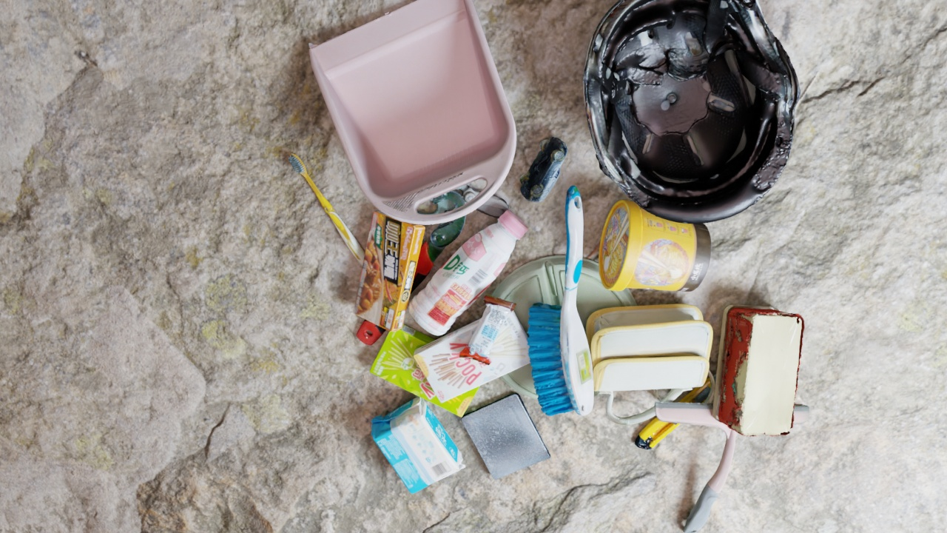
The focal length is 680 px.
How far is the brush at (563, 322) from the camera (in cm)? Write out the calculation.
Edge pixels: (570, 187), (584, 415)
Physical size across the line of sight ~ 30.1 cm
Size in pixels = sqrt((584 - 570)**2 + (415 - 187)**2) = 228 px
Distance = focal length * physical size / size in pixels = 680 * 30.1 / 228 = 89.8 cm
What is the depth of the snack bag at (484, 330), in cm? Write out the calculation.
Edge pixels: (500, 298), (474, 359)
Physical size across the line of sight ~ 9.0 cm
Size in pixels = sqrt((500 - 474)**2 + (359 - 298)**2) = 66 px
Distance = focal length * physical size / size in pixels = 680 * 9.0 / 66 = 92.7 cm
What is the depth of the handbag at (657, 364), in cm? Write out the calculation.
Edge pixels: (586, 335), (713, 335)
Physical size across the line of sight ~ 17.5 cm
Size in pixels = 713 - 586 = 127 px
Distance = focal length * physical size / size in pixels = 680 * 17.5 / 127 = 93.7 cm
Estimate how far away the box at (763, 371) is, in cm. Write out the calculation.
Edge pixels: (764, 307), (750, 436)
Physical size across the line of sight ~ 17.5 cm
Size in pixels = sqrt((764 - 750)**2 + (436 - 307)**2) = 130 px
Distance = focal length * physical size / size in pixels = 680 * 17.5 / 130 = 91.5 cm
